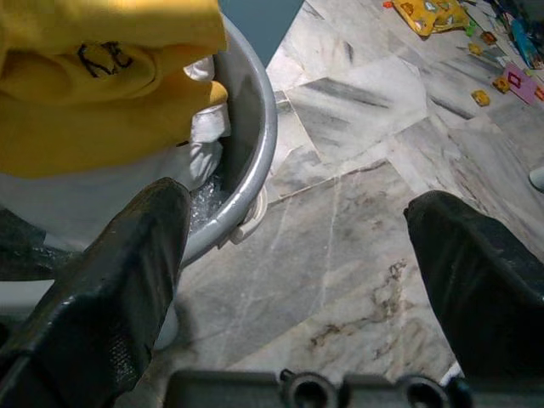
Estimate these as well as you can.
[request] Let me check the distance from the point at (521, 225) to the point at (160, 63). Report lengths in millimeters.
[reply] About 1379 mm
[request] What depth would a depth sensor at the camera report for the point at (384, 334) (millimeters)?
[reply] About 880 mm
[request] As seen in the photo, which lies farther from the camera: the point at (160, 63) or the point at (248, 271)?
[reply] The point at (248, 271)
